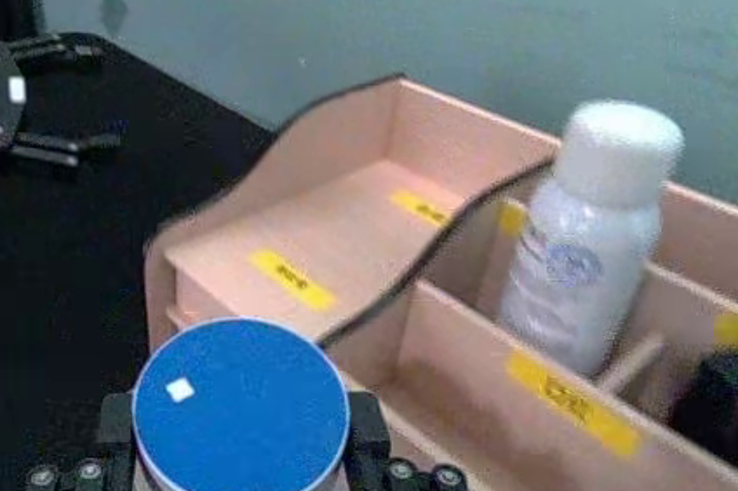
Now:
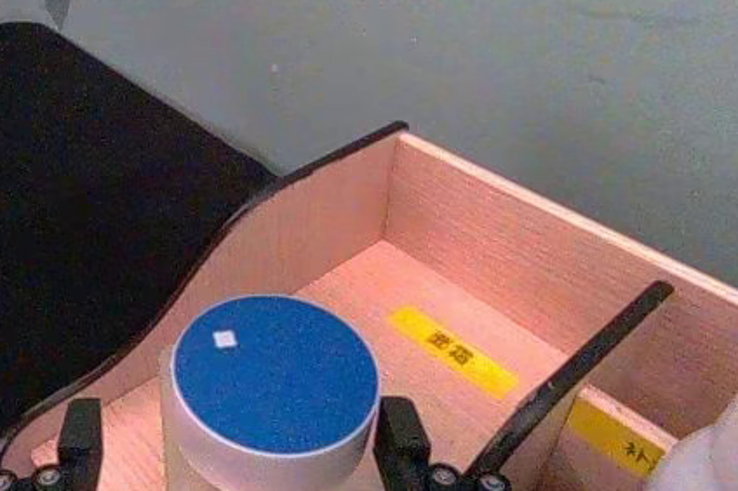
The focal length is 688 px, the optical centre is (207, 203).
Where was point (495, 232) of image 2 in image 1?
[459, 140]
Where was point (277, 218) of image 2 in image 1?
[321, 123]
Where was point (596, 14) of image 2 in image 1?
[529, 11]
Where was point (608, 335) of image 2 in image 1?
[520, 173]
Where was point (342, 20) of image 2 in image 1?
[356, 21]
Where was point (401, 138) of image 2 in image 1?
[400, 83]
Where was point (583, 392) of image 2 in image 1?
[505, 201]
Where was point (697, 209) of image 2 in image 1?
hidden
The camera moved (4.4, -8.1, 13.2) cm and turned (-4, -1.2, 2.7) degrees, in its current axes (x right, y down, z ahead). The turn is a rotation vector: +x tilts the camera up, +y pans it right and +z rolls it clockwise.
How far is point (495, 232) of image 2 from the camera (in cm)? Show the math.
Same point in image 1: (459, 140)
Lens distortion: small
With the camera's turn undone = (459, 140) rotated by (4, 1.2, -2.7) degrees = (474, 78)
Shift in y = 78 - 232 = -154 px
Pixels from centre = 78 - 203 = -125 px
Depth = (focal length · move down - pixels from centre · move ahead) / shift = (688 · (-8.1) - (-125) · 13.2) / (-154) = (-5572.8 - (-1650)) / (-154) = -3922.8 / (-154) = 25.5 cm
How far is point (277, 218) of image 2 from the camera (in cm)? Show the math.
Same point in image 1: (321, 123)
Lens distortion: small
With the camera's turn undone = (321, 123) rotated by (4, 1.2, -2.7) degrees = (332, 68)
Shift in y = 68 - 218 = -150 px
Pixels from centre = 68 - 203 = -135 px
Depth = (focal length · move down - pixels from centre · move ahead) / shift = (688 · (-8.1) - (-135) · 13.2) / (-150) = (-5572.8 - (-1782)) / (-150) = -3790.8 / (-150) = 25.3 cm
